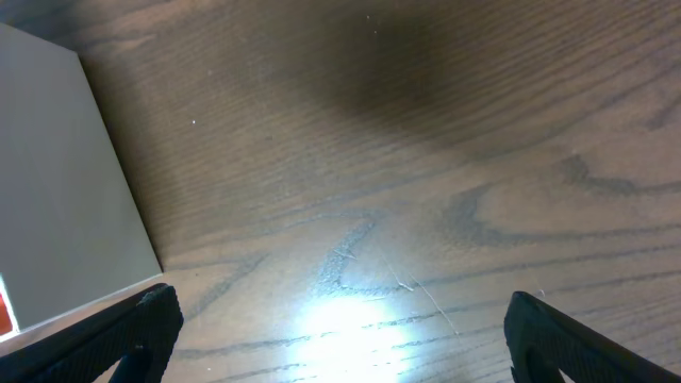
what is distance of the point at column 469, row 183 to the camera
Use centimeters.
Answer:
About 22.2 cm.
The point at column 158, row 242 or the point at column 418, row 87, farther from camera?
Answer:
The point at column 158, row 242 lies farther out.
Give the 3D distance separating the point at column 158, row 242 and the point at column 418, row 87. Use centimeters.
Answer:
~21.9 cm
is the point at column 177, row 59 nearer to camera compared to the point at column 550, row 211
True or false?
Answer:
False.
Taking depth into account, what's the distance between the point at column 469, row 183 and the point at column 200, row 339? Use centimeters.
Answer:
I get 22.4 cm.
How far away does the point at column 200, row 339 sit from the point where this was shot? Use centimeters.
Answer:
About 25.7 cm from the camera.
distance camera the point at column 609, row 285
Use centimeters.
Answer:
The depth is 21.1 cm.
